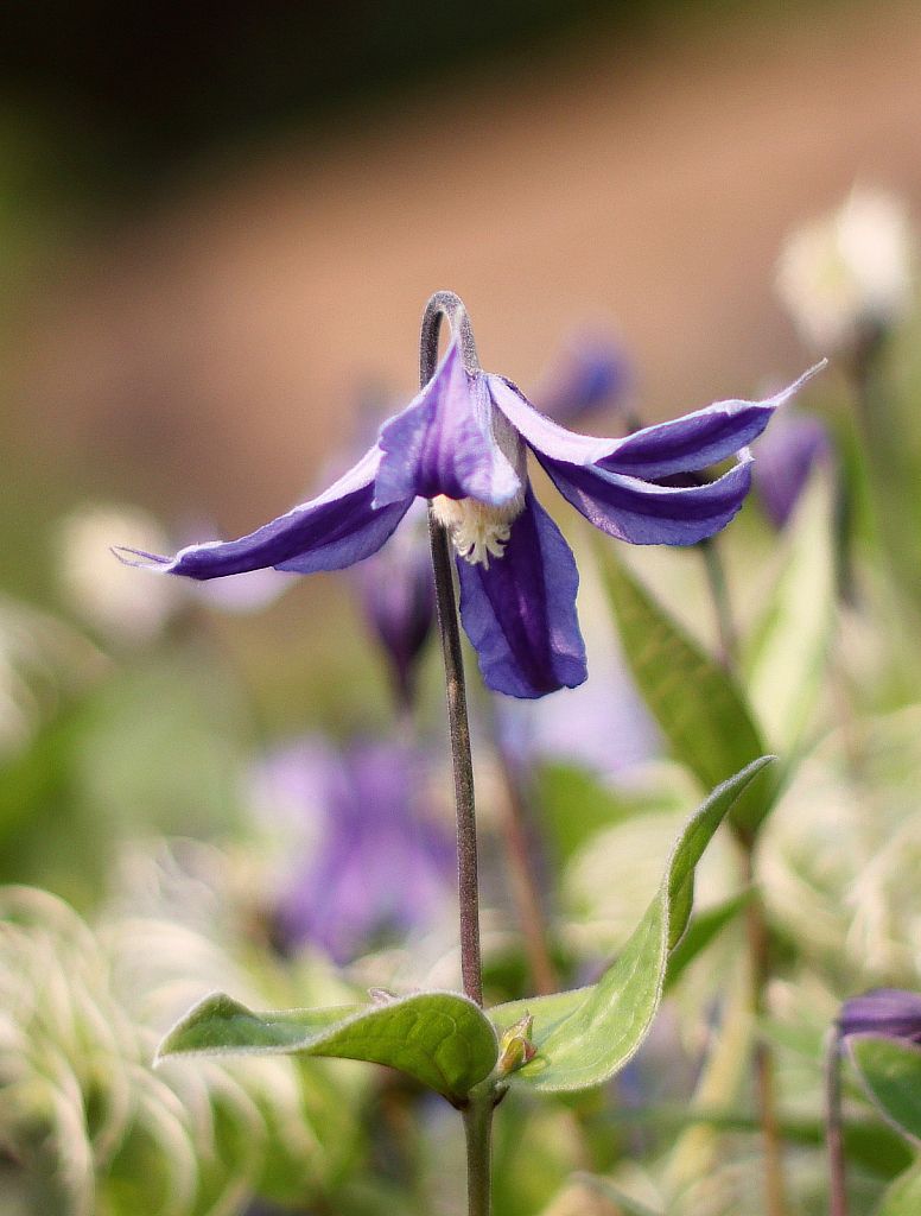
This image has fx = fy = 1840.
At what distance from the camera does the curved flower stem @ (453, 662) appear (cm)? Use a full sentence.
In camera coordinates, the curved flower stem @ (453, 662) has a depth of 25.2 centimetres.
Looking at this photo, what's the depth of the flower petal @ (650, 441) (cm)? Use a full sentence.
The flower petal @ (650, 441) is at a depth of 24.5 centimetres.
